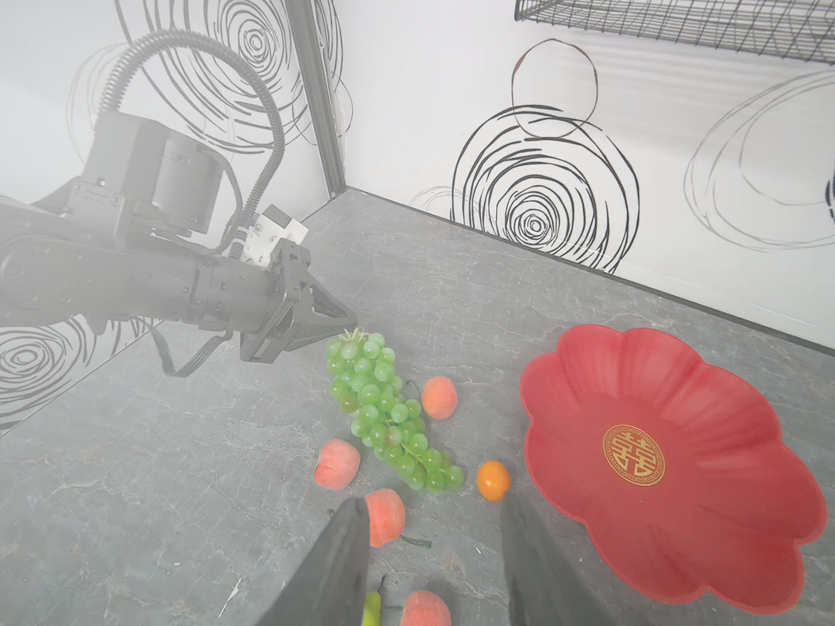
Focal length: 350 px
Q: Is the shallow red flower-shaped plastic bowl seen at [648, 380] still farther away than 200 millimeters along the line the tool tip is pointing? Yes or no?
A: yes
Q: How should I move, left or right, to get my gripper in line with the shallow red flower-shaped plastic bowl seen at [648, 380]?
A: right
